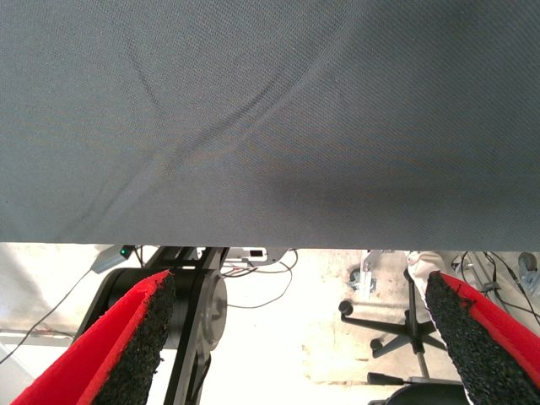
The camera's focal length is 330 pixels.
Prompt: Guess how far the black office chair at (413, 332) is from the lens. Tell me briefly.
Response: About 150.9 cm from the camera.

